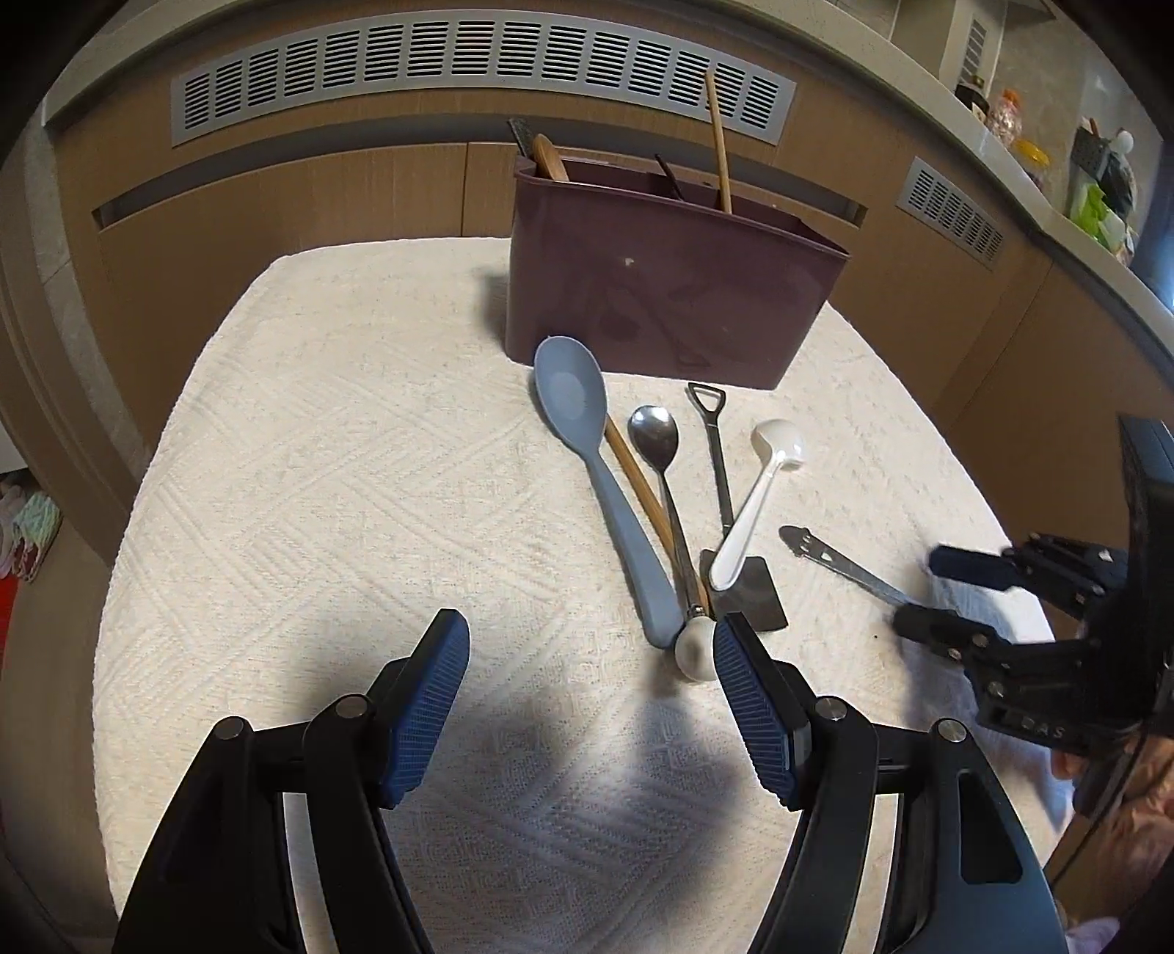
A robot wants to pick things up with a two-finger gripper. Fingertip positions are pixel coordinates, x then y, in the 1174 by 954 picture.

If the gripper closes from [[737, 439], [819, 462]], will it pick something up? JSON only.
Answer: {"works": true}

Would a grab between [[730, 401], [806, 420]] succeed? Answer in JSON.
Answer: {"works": false, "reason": "misses"}

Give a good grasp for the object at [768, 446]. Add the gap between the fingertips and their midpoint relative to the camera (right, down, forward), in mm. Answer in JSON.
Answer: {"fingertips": [[738, 442], [815, 454]], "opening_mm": 52, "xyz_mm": [104, -26, 231]}

